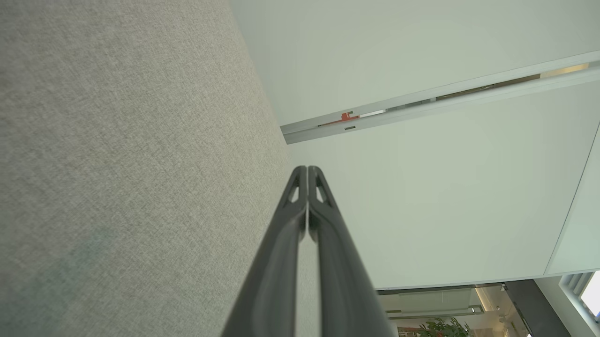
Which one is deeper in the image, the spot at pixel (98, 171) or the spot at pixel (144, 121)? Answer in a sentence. Of the spot at pixel (144, 121) and the spot at pixel (98, 171), the more distant from the viewpoint is the spot at pixel (144, 121).
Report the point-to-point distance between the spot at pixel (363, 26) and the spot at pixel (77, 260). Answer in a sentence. A straight line from the spot at pixel (363, 26) to the spot at pixel (77, 260) would be 695 mm long.
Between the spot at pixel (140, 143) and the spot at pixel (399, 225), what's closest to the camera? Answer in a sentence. Of the two, the spot at pixel (140, 143) and the spot at pixel (399, 225), the one nearest the camera is the spot at pixel (140, 143).
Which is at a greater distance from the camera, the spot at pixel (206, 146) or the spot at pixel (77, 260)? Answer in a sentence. Of the spot at pixel (206, 146) and the spot at pixel (77, 260), the more distant from the viewpoint is the spot at pixel (206, 146).
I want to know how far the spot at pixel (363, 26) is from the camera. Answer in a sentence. In this image, the depth of the spot at pixel (363, 26) is roughly 599 mm.
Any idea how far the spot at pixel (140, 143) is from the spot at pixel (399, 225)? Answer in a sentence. Taking depth into account, the spot at pixel (140, 143) and the spot at pixel (399, 225) are 985 mm apart.
